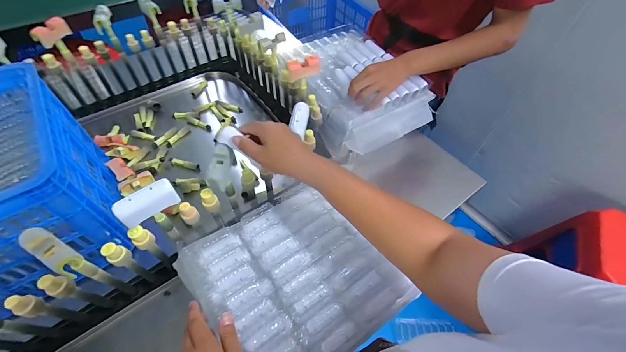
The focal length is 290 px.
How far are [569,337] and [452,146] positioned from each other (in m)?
1.553

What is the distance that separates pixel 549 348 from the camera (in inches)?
7.34

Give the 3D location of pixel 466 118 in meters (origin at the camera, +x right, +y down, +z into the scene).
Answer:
(0.800, -0.300, 1.493)

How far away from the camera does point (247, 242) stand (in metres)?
0.503

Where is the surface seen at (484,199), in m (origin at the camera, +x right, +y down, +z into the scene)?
(0.933, 0.131, 1.558)

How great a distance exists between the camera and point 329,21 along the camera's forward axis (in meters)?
1.659

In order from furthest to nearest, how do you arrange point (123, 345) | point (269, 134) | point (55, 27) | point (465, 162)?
1. point (465, 162)
2. point (55, 27)
3. point (123, 345)
4. point (269, 134)

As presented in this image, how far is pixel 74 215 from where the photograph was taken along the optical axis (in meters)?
0.476

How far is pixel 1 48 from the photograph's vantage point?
631 millimetres

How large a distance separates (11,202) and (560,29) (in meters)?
1.549

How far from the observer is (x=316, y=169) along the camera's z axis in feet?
1.260

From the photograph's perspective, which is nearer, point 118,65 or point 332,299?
point 332,299

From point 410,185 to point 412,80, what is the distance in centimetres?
34.1

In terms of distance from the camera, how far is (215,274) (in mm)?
464

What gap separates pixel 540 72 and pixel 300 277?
4.484 feet

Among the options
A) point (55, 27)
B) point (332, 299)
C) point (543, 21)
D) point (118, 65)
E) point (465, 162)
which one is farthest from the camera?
point (465, 162)

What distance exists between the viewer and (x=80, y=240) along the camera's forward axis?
1.663ft

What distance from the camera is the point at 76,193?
452 millimetres

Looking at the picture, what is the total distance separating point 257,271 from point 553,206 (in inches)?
56.34

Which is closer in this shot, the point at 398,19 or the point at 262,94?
the point at 398,19

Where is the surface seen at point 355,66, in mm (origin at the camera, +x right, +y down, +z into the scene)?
(115, -295, 773)

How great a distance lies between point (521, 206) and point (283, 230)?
140.5 centimetres

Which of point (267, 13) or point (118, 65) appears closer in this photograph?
point (118, 65)
